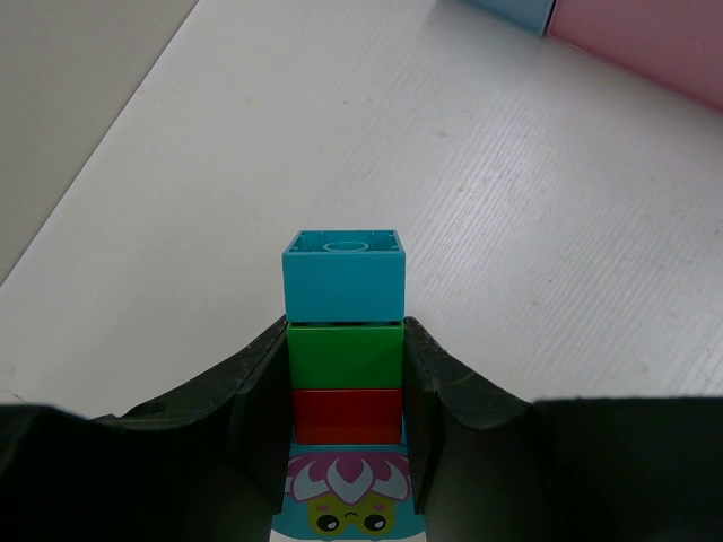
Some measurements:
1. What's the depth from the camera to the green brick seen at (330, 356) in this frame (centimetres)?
About 12.3 centimetres.
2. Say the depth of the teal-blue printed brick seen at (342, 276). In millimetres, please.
About 119 millimetres.
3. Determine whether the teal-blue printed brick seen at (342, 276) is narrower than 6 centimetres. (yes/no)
Yes.
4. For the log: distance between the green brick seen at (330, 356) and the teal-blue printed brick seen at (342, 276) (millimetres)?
About 23 millimetres.
